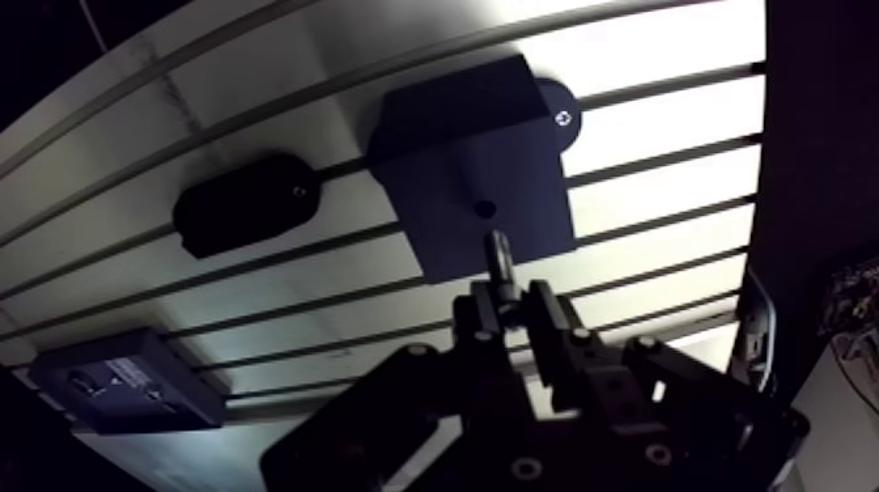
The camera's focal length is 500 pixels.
Toward the bolt in the image: is the dark block at (451, 143) moved up or down?
down
If someone dragged the bolt to the low black holder at (247, 203), would that drag bring the object closer to the camera or farther from it?
farther
I need the low black holder at (247, 203) at the dark block at (451, 143). Do I move it left or right in the picture?
right
